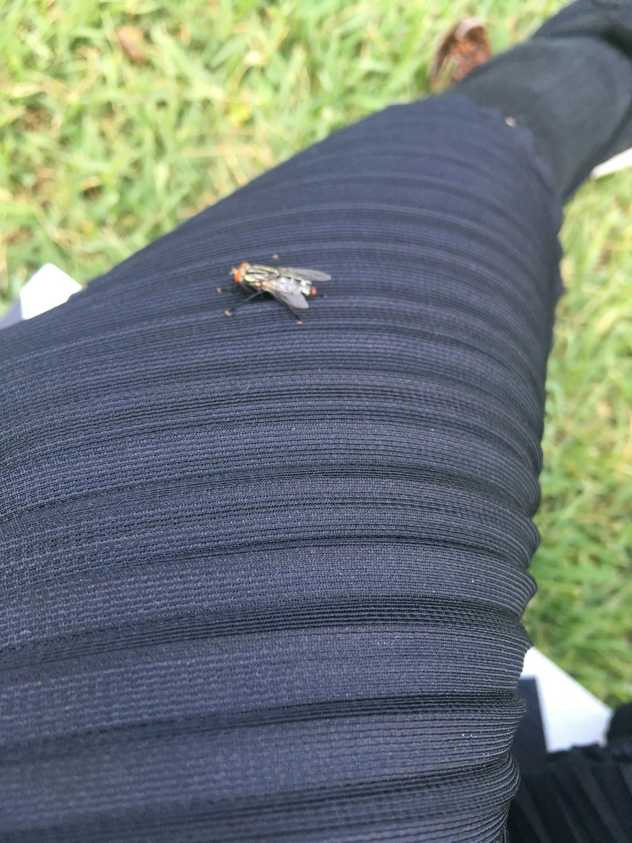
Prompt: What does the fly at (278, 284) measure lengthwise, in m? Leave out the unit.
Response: 0.013

